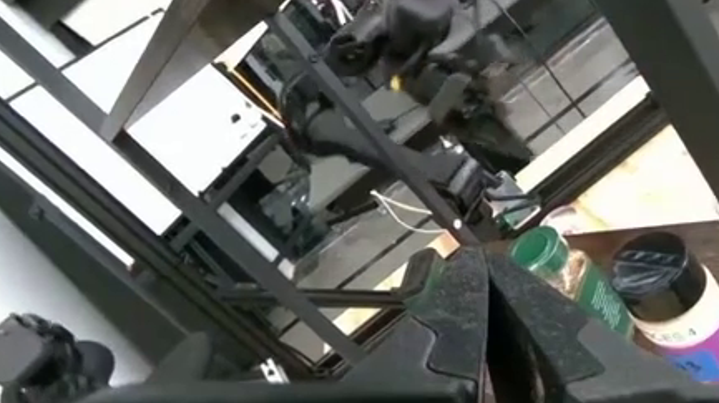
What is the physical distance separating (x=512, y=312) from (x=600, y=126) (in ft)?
2.817

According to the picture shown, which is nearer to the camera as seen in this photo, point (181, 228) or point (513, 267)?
point (513, 267)

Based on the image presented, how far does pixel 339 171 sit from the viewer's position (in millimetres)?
1205

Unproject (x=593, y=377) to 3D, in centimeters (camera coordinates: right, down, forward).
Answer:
(2.5, 1.9, 5.6)

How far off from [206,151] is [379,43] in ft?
8.775

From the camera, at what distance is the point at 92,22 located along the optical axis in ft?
9.995

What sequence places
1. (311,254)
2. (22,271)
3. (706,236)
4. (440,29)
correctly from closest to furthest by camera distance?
(706,236) < (440,29) < (22,271) < (311,254)

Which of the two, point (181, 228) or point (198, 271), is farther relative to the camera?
point (181, 228)

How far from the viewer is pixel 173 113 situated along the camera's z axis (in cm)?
309.4

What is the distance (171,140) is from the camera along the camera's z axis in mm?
3073

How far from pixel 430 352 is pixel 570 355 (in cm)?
1.6

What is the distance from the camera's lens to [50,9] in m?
3.017

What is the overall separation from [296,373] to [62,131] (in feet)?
7.556

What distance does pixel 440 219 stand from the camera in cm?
75.9

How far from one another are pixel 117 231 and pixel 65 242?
7.374 ft

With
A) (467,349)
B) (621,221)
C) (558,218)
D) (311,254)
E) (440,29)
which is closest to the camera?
(467,349)

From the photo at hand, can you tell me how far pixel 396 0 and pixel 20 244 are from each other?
2796 mm

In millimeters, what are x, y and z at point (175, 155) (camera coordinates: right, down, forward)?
(-980, -256, 3071)

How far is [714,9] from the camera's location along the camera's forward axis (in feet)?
8.011

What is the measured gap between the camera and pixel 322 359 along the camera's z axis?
89.9 centimetres

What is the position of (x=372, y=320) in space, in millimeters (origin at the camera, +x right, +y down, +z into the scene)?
(25, 190, 874)

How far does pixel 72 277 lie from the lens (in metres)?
2.851

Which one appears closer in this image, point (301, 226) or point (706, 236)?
point (706, 236)
